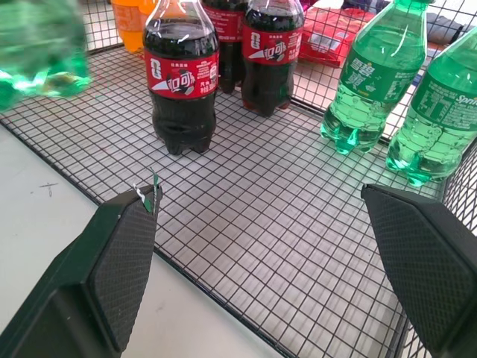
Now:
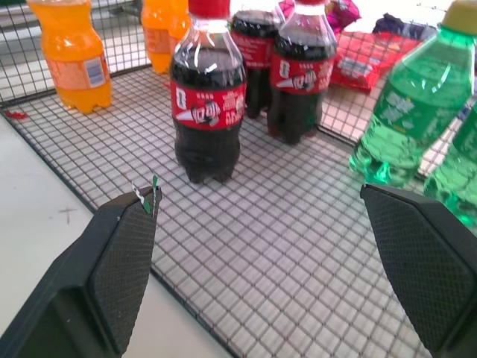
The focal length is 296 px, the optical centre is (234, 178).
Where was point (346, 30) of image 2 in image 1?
[314, 6]
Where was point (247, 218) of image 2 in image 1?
[226, 184]
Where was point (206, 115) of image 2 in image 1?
[181, 84]
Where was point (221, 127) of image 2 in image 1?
[196, 95]
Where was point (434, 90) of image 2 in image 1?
[392, 54]
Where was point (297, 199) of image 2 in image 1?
[273, 165]
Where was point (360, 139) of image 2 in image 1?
[329, 107]
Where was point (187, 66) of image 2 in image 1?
[159, 35]
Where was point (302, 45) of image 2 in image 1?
[270, 16]
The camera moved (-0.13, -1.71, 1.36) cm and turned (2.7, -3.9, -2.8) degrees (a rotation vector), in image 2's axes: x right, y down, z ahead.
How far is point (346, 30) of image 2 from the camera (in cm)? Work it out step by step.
Same point in image 1: (314, 6)
Lens distortion: small
Without the rotation = (314, 6) rotated by (-2.7, 3.9, 2.8) degrees = (342, 25)
Shift in y = 25 - 30 = -5 px, too small to triangulate
Depth by eye ≈ 49.8 cm
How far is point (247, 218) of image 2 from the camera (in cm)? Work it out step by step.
Same point in image 1: (226, 184)
Lens distortion: small
Without the rotation = (226, 184) rotated by (-2.7, 3.9, 2.8) degrees = (246, 198)
Shift in y = 198 - 218 = -20 px
Pixels from centre = 198 - 178 = 20 px
Depth = (focal length * move down - pixels from centre * move ahead) / shift = (296 * (-1.71) - 20 * 1.36) / (-20) = (-506.16 - 27.2) / (-20) = -533.36 / (-20) = 26.7 cm
